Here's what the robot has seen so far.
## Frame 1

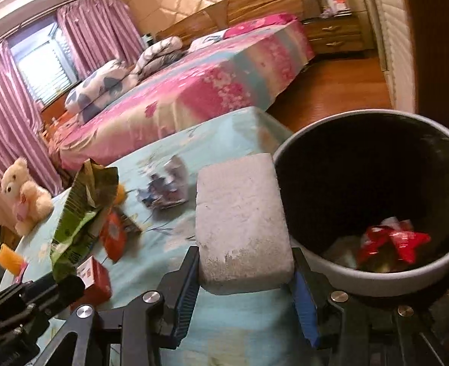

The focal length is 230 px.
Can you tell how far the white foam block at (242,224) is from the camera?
11.0 cm.
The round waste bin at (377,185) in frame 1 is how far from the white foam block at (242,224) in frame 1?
20.2 cm.
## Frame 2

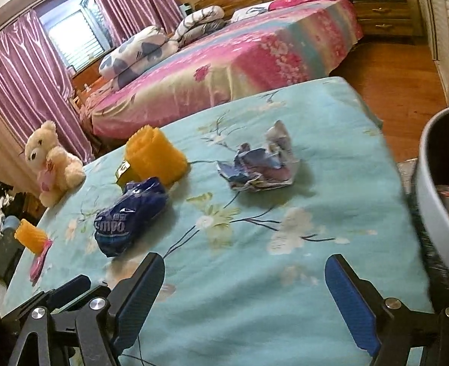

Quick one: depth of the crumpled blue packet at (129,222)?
22.5 cm.
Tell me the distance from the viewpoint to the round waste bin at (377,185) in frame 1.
22.6 cm.
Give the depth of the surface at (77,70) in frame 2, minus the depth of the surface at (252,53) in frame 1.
102.5 cm.
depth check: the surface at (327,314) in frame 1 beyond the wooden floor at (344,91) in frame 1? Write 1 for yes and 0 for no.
0
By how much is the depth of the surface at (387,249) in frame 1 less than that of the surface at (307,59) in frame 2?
65.2 cm.
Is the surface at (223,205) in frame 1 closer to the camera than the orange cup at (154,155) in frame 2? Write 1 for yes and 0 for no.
1
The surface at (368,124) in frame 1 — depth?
20.3 cm.
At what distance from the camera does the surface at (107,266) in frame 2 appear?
23.9 cm.
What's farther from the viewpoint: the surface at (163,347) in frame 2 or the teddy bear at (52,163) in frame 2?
The teddy bear at (52,163) in frame 2.
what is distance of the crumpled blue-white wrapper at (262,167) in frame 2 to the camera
19.9 cm.
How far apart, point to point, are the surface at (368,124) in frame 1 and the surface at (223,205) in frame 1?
18.4 cm.
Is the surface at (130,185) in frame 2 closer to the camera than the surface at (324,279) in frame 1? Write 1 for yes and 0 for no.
0
